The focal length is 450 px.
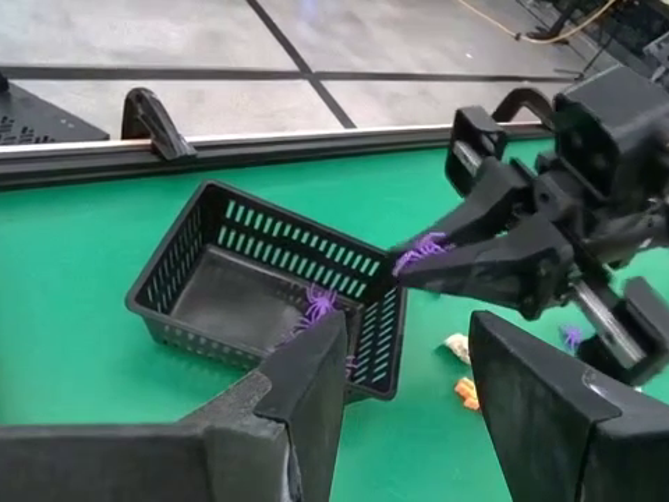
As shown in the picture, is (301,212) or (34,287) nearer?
(34,287)

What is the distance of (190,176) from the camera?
0.380 metres

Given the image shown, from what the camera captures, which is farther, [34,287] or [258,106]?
[258,106]

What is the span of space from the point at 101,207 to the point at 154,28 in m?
1.881

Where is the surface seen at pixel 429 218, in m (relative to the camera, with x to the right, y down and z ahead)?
(0.100, -0.034, 0.466)

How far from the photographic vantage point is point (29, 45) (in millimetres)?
1571

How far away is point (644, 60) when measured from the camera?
11.281 ft

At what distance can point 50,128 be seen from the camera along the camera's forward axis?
2.310 feet

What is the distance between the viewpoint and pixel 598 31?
12.102ft

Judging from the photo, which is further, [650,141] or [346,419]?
[346,419]

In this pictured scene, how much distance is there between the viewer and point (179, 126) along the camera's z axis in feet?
5.201

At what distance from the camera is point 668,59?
3.309 m

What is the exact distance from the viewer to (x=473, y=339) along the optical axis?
10.4 centimetres

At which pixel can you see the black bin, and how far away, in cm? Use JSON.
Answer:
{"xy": [280, 286], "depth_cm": 34.6}

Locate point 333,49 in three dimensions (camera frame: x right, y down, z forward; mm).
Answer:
(1, -1053, 2368)

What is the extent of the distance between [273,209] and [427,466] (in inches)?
8.01

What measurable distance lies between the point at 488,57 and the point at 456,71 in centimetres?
55.9

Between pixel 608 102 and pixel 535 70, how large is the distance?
3724 millimetres
